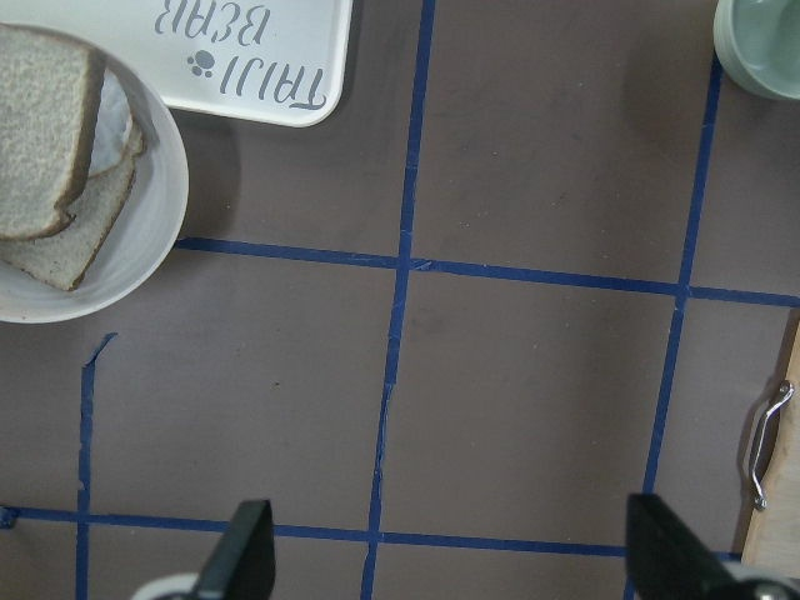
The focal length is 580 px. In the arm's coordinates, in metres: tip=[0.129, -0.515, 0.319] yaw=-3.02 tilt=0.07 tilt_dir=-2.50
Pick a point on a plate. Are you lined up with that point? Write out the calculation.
Plate: pixel (143, 236)
Where the gripper would land: (394, 339)
Error right in the picture ≈ -0.191 m
Error up in the picture ≈ 0.088 m
Picture right, in the arm's axes = (cos(yaw), sin(yaw)) = (cos(-3.02), sin(-3.02)) = (-0.993, -0.121)
Picture up, in the arm's axes = (-sin(yaw), cos(yaw)) = (0.121, -0.993)
Move = error right × picture right + error up × picture up = -0.191 × (-0.993, -0.121) + 0.088 × (0.121, -0.993) = (0.200, -0.064) m
Goal = tip + move = (0.129, -0.515) + (0.200, -0.064) = (0.329, -0.579) m
Distance to move = √(0.200² + (-0.064)²) = 0.210 m
Lined up (within 0.02 m)? 0.210 ≥ 0.02, so no
